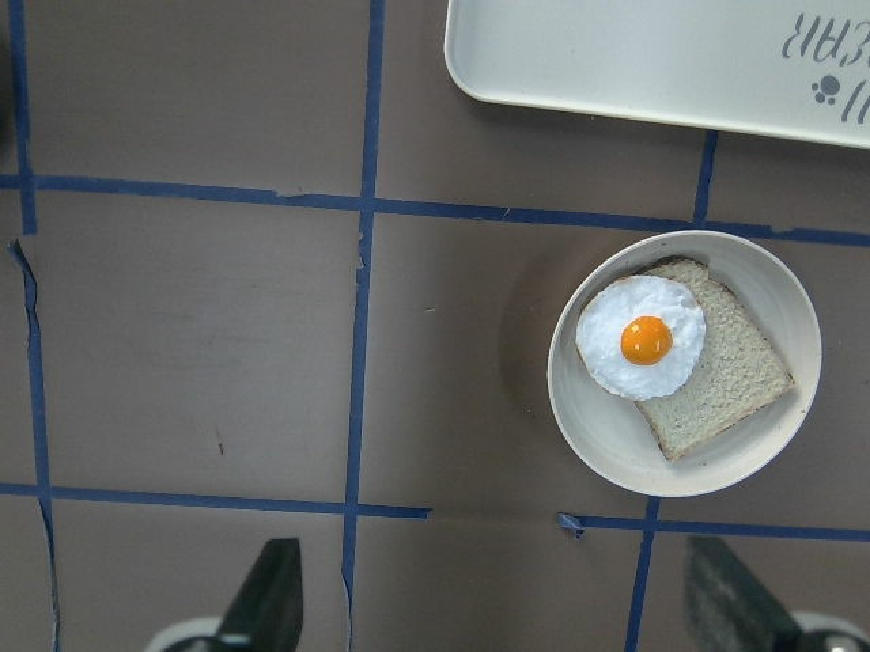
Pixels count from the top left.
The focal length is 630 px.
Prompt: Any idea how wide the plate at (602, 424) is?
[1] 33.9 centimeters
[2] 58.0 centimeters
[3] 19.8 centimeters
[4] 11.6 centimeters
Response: [3]

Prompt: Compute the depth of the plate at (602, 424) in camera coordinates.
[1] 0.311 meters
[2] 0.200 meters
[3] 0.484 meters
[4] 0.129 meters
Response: [3]

